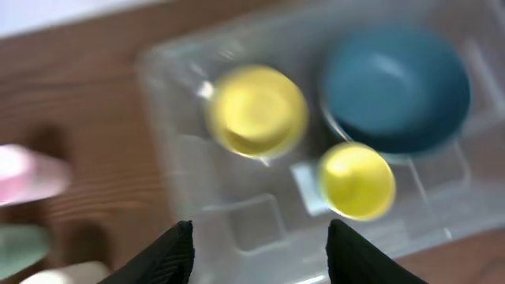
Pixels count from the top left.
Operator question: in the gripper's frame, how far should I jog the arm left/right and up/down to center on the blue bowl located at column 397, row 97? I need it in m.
The in-plane displacement from the gripper axis to the blue bowl located at column 397, row 97 amounts to 0.199 m right and 0.027 m down.
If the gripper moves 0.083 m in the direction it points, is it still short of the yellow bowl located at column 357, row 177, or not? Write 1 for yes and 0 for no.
1
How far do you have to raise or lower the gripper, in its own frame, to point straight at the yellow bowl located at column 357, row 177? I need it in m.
The gripper's vertical error to the yellow bowl located at column 357, row 177, expressed in its own frame, is 0.096 m down.
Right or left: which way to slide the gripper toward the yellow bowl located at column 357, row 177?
I'm going with right.
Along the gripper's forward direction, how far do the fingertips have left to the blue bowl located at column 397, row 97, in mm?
Looks like 277 mm.
